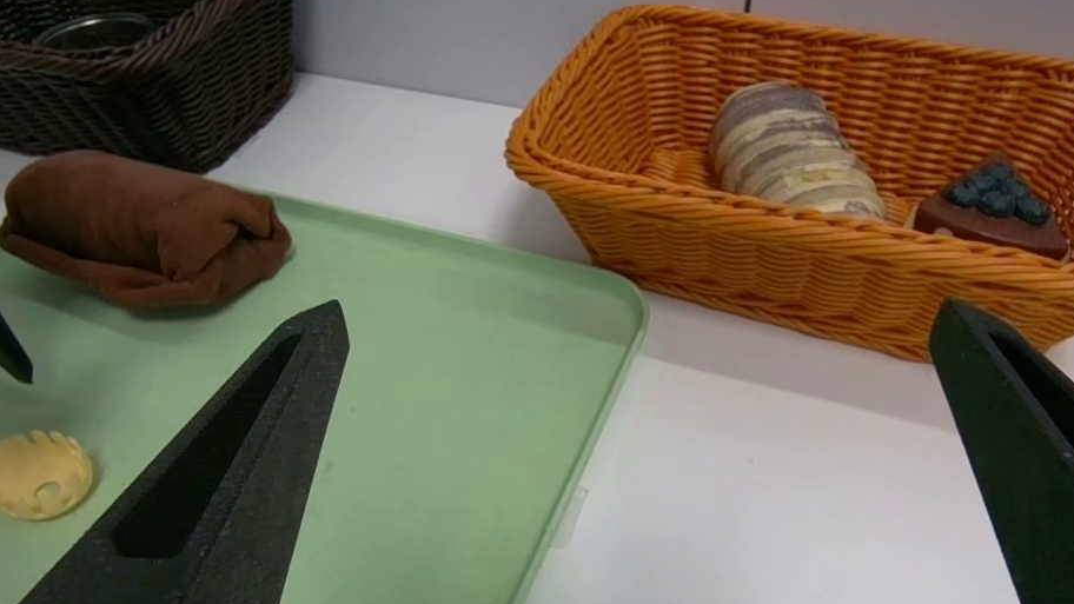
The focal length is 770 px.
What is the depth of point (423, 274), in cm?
42.8
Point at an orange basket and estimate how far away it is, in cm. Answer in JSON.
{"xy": [843, 278], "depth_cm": 34.0}
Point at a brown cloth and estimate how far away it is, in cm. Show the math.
Position in the image: (168, 239)
Opposite edges: (126, 305), (160, 167)
Apparent size = √((160 − 126)² + (305 − 167)²) = 142 px
Physical size ≈ 7.4 cm
Distance from the camera = focal length × physical size ÷ apparent size = 770 × 7.4 ÷ 142 = 40.1 cm
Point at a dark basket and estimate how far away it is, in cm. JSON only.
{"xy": [164, 101], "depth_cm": 43.6}
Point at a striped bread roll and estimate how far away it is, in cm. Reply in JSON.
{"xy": [786, 160], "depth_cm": 39.7}
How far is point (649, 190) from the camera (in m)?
0.33
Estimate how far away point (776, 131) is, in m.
0.41
